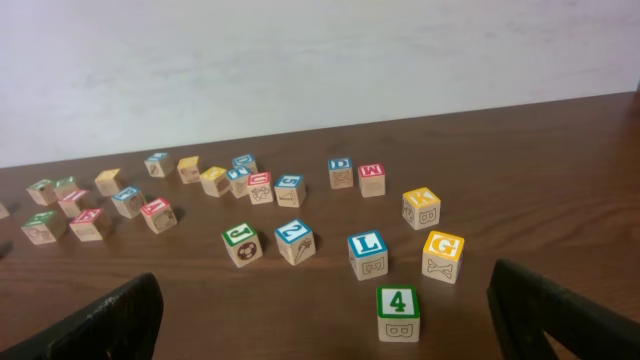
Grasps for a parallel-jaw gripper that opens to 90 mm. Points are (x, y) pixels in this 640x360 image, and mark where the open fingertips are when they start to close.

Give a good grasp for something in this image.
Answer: [[294, 207], [308, 190]]

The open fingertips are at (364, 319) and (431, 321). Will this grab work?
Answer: Yes

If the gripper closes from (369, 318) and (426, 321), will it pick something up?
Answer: Yes

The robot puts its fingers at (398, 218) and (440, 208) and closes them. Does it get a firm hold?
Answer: Yes

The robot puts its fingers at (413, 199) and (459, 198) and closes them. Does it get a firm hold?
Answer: No

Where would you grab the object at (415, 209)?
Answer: [[399, 220], [441, 209]]

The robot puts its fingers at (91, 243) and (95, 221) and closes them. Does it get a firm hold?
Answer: Yes

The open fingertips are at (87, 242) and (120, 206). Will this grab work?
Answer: No

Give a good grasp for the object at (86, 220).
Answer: [[76, 248], [110, 215]]

